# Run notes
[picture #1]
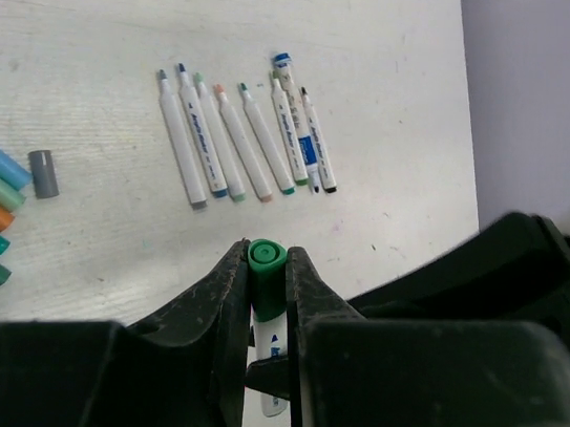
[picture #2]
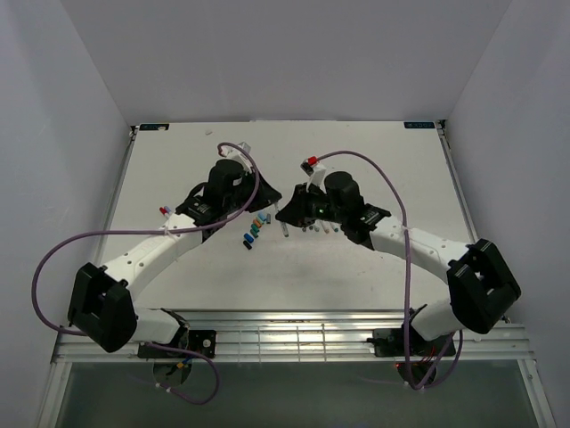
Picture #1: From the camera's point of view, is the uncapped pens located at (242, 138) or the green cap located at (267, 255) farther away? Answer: The uncapped pens
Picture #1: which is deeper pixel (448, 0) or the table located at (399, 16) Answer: Pixel (448, 0)
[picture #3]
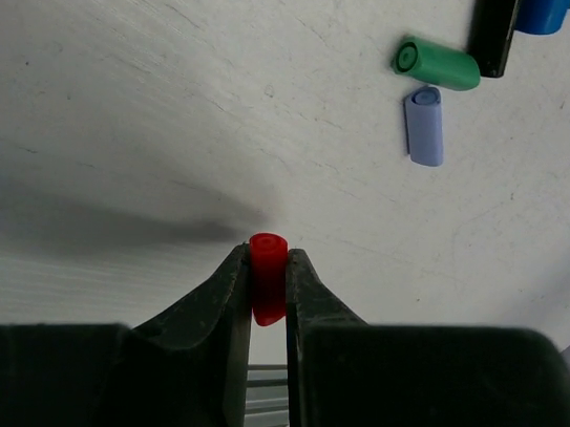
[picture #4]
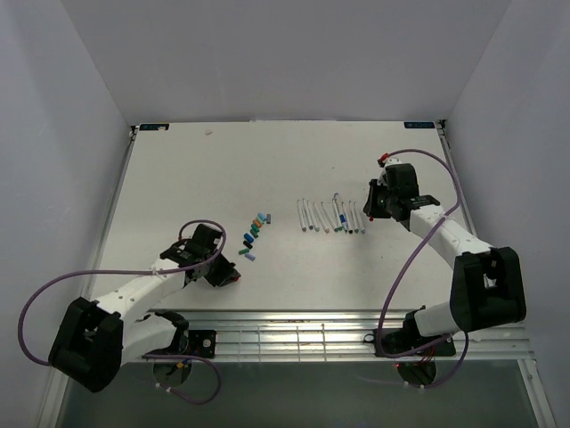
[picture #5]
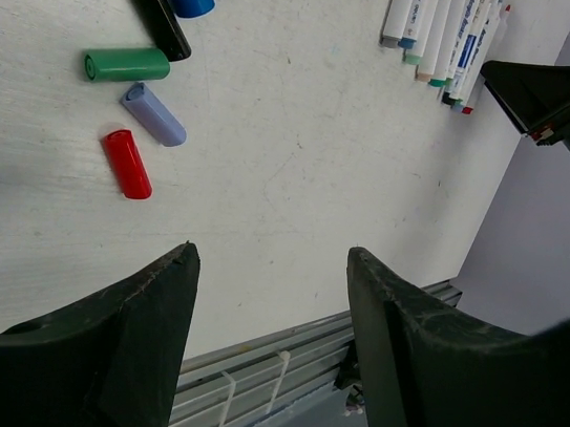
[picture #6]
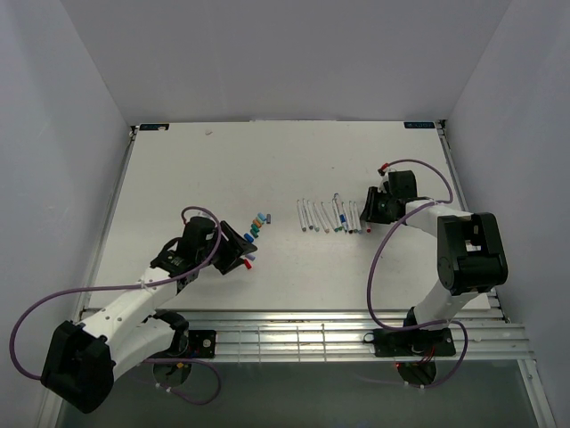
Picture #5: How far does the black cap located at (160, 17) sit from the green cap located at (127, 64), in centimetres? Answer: 2.3 centimetres
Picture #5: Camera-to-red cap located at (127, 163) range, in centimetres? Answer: 17.7 centimetres
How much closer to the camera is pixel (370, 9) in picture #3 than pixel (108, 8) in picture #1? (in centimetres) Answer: 17.7 centimetres
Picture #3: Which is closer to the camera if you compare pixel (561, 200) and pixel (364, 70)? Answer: Pixel (364, 70)
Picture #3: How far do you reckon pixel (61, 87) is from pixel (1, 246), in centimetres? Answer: 5.3 centimetres
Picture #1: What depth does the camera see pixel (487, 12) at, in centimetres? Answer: 64.2 centimetres
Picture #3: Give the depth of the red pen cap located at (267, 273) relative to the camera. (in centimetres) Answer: 13.2 centimetres
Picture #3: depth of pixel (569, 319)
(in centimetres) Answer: 51.4 centimetres
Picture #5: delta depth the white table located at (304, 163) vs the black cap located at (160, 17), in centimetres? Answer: 12.1 centimetres
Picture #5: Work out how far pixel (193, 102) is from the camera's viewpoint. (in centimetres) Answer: 19.8 centimetres
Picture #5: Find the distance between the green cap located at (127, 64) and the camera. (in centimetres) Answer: 15.8 centimetres
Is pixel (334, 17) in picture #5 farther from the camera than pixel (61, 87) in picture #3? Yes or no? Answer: Yes
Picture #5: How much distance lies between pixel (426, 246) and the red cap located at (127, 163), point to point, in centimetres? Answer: 44.9 centimetres
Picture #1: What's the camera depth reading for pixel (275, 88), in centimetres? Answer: 39.1 centimetres
